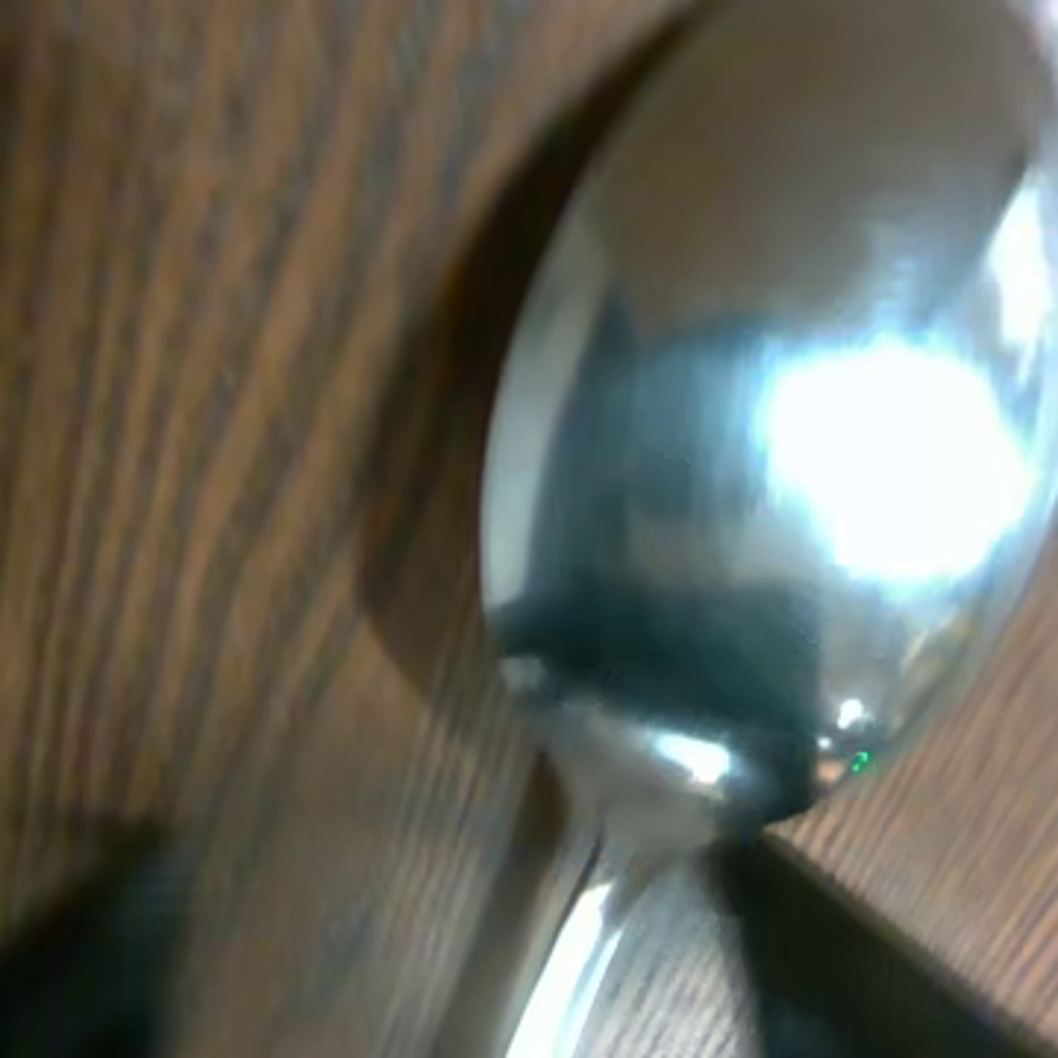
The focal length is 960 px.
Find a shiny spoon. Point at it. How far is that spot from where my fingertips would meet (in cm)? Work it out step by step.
Where the fingertips would meet: at (447, 875), depth ≈ 9.5 cm
Shiny spoon: at (789, 412), depth ≈ 6.7 cm
Forward = object depth - fingertip depth = 6.7 - 9.5 = -2.8 cm
Right of the fingertips ≈ 2.4 cm
Down from the fingertips ≈ -4.3 cm
Total distance = sqrt(forward^2 + right^2 + down^2) = sqrt((-2.8)^2 + 2.4^2 + (-4.3)^2) = 5.7 cm
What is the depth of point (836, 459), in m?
0.068
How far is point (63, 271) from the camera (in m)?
0.072
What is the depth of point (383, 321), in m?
0.074
